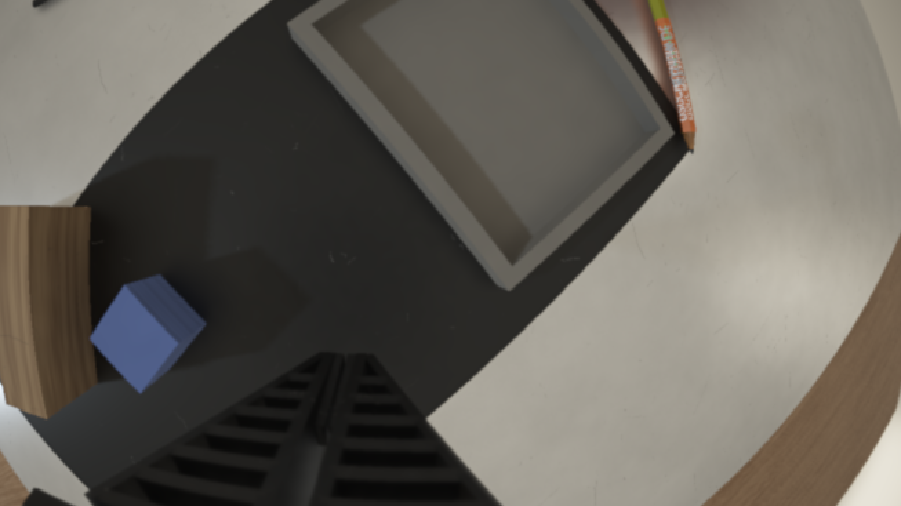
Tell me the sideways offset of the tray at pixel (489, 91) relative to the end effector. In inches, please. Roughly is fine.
Right 2 in

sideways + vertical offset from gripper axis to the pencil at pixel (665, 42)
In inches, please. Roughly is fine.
Right 6 in; up 5 in

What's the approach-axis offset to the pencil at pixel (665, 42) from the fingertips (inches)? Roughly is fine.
5 in

